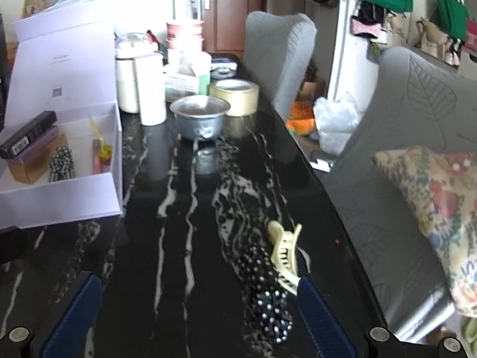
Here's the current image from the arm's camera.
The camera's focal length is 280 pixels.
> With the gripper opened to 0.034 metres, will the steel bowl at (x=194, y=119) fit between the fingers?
nope
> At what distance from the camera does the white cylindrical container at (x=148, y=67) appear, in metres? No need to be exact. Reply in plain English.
In this image, the depth of the white cylindrical container at (x=148, y=67) is roughly 0.44 metres.
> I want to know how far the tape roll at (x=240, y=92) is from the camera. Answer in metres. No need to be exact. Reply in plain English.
The z-distance from the camera to the tape roll at (x=240, y=92) is 0.51 metres.
